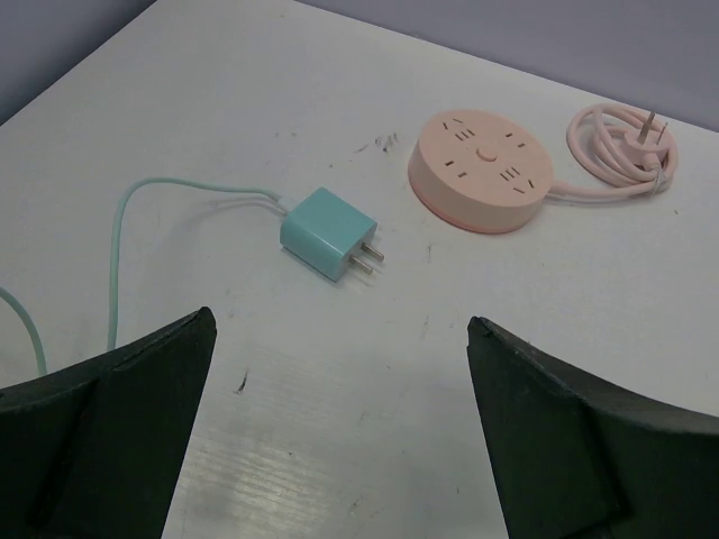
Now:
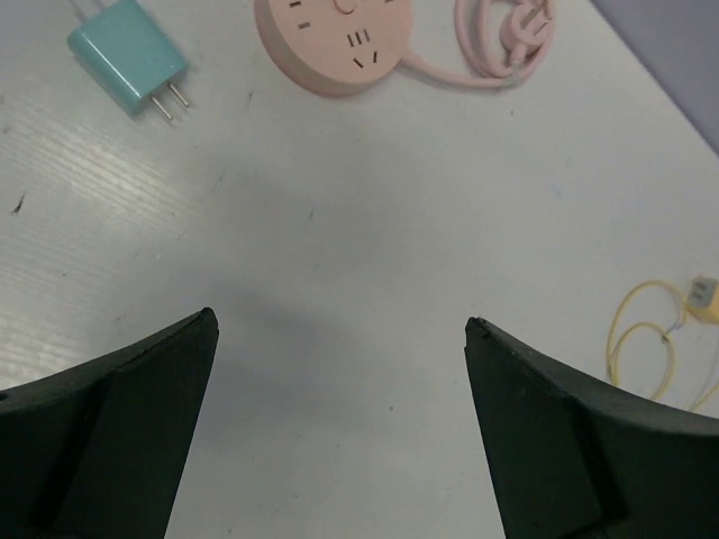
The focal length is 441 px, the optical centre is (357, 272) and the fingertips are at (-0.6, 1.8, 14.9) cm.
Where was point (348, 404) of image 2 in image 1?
out of view
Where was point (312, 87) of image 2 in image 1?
[483, 227]
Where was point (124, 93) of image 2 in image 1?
[328, 255]
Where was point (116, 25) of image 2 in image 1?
[314, 207]
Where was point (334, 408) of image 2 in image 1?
out of view
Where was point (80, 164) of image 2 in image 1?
[293, 332]
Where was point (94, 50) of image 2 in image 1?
[300, 227]
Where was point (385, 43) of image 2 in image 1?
[535, 173]
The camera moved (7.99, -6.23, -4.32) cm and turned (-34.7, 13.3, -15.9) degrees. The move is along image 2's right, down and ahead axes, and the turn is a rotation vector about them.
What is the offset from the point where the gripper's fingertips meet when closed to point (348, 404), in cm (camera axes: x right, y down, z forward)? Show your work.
Match in image 1: out of view, so can't triangulate
Depth ≈ 33.2 cm
Right of the camera = (x − centre x) × depth ÷ focal length = (348 − 357) × 33.2 ÷ 441 = -0.7 cm
Down from the camera = (y − centre y) × depth ÷ focal length = (404 − 272) × 33.2 ÷ 441 = 9.9 cm
From the fingertips = (right, down, depth) − fingertips = (-0.7, 9.9, 33.2) − (-0.6, 1.8, 14.9) = (-0.1, 8.1, 18.3) cm
Between the fingers? no
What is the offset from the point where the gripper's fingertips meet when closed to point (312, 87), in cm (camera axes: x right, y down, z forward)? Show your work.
Match in image 1: (483, 227)
Lens distortion: small
With the camera's turn undone = (483, 227) rotated by (34.7, -13.3, 15.9) degrees = (446, -55)
Disparity in y = -55 − 87 = -142 px
Pixels from centre = -55 − 272 = -327 px
Depth = (focal length × move down − pixels from centre × move ahead) ÷ disparity = (441 × (-6.23) − (-327) × (-4.32)) ÷ (-142) = (-2747.43 − 1412.64) ÷ (-142) = -4160.07 ÷ (-142) = 29.3 cm
Right of the camera = (x − centre x) × depth ÷ focal length = (312 − 357) × 29.3 ÷ 441 = -3.0 cm
Down from the camera = (y − centre y) × depth ÷ focal length = (87 − 272) × 29.3 ÷ 441 = -12.3 cm
From the fingertips = (right, down, depth) − fingertips = (-3.0, -12.3, 29.3) − (-0.6, 1.8, 14.9) = (-2.4, -14.1, 14.4) cm
Between the fingers? no
